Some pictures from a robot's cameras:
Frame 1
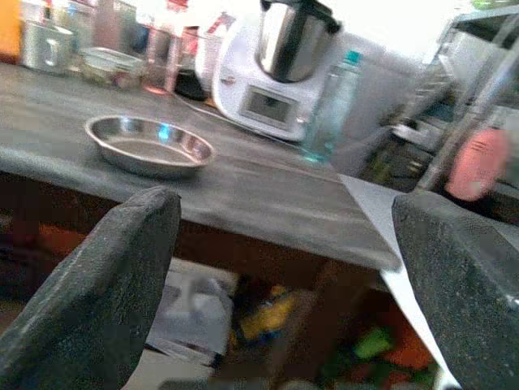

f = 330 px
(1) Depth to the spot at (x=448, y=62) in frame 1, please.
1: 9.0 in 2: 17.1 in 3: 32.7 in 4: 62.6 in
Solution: 3
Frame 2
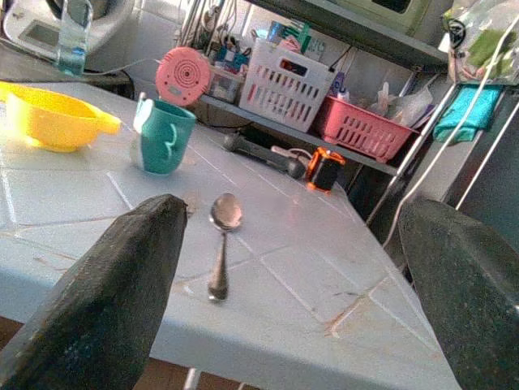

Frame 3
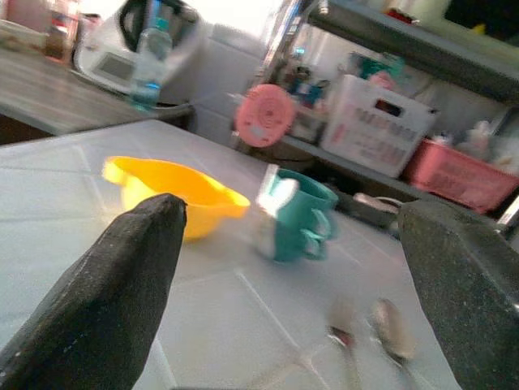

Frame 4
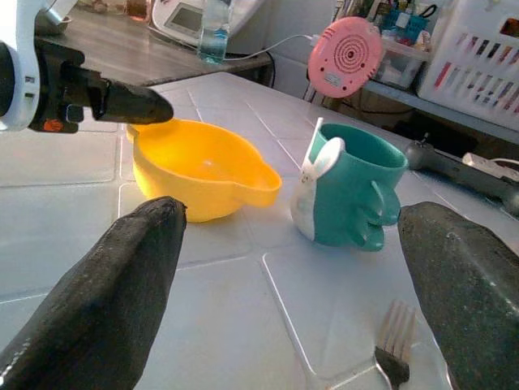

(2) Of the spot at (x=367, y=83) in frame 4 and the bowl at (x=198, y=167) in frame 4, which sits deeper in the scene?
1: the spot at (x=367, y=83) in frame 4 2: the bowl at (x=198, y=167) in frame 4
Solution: 1
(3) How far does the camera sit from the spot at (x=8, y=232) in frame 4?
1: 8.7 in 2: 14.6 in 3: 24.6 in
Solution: 1
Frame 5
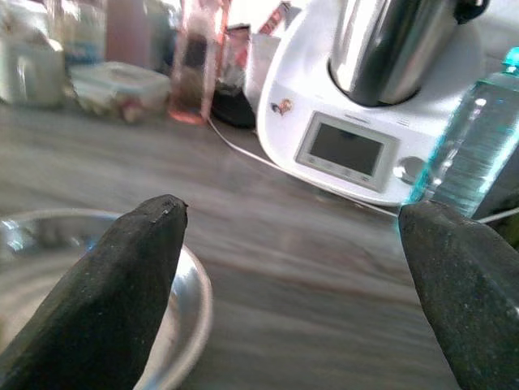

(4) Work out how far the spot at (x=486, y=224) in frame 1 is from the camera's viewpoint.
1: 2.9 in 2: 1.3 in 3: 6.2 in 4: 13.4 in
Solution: 1
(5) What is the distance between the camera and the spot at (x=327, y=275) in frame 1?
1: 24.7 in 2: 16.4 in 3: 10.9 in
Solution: 2
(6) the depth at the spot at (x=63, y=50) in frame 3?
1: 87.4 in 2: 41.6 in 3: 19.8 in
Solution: 2
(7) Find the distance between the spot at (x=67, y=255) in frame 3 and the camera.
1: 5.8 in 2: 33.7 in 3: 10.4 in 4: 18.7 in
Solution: 3
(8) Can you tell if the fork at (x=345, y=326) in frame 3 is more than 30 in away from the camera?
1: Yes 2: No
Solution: 2
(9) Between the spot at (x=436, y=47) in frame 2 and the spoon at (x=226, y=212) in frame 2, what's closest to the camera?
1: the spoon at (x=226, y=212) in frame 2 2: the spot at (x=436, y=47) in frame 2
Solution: 1
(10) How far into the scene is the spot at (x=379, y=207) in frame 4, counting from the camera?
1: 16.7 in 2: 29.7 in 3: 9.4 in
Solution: 3
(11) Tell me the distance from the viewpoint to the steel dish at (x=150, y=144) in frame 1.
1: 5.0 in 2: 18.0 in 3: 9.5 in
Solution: 2
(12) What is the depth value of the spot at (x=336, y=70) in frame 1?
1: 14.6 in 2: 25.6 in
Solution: 2
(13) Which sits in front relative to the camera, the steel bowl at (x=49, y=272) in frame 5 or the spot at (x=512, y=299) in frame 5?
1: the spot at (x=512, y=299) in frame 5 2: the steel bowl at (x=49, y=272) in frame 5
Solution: 1
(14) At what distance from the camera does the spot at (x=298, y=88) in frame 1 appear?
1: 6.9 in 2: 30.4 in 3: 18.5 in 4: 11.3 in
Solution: 2
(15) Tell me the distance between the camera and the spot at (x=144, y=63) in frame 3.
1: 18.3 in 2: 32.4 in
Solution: 2
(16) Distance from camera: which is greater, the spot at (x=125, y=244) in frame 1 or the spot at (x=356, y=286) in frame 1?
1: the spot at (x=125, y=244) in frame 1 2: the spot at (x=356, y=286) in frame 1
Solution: 2
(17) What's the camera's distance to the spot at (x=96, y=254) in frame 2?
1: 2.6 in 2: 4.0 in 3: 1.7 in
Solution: 1
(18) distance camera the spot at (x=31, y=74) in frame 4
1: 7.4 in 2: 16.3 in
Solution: 1
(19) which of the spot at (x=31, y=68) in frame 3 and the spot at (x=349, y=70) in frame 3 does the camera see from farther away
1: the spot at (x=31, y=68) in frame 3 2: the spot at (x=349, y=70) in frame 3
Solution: 2
